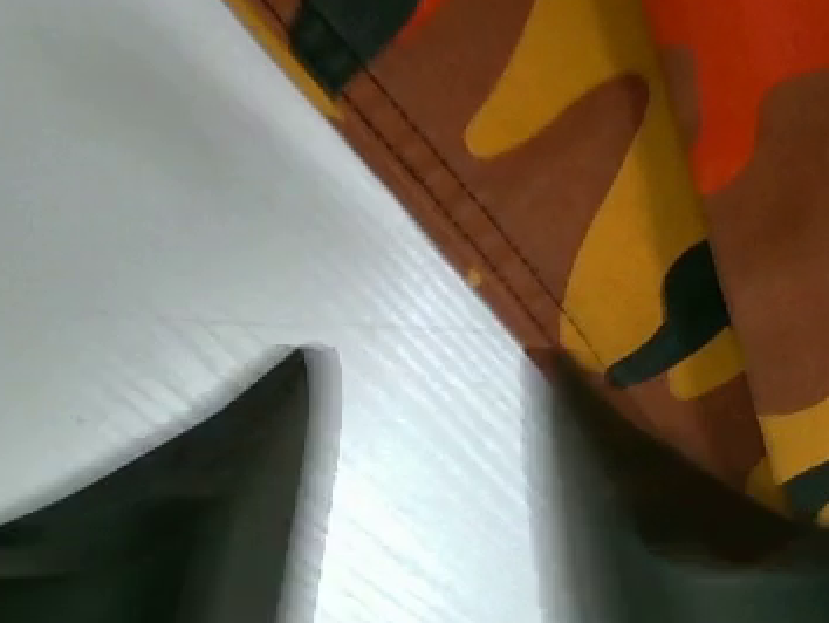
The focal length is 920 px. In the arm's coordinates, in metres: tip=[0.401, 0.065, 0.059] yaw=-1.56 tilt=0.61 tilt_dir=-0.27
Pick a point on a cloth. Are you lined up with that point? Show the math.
Cloth: at (759, 22)
Spot straight below the gripper: (392, 280)
Gap right in the picture ≈ 0.065 m
Gap up in the picture ≈ 0.051 m
Picture right, in the arm's axes = (cos(yaw), sin(yaw)) = (cos(-1.56), sin(-1.56)) = (0.011, -1.000)
Picture up, in the arm's axes = (-sin(yaw), cos(yaw)) = (1.000, 0.011)
Move = gap right × picture right + gap up × picture up = 0.065 × (0.011, -1.000) + 0.051 × (1.000, 0.011) = (0.052, -0.064) m
New position = tip + move = (0.401, 0.065) + (0.052, -0.064) = (0.453, 0.001) m
Distance to move = √(0.052² + (-0.064)²) = 0.082 m
Lined up (within 0.02 m)? 0.082 ≥ 0.02, so no
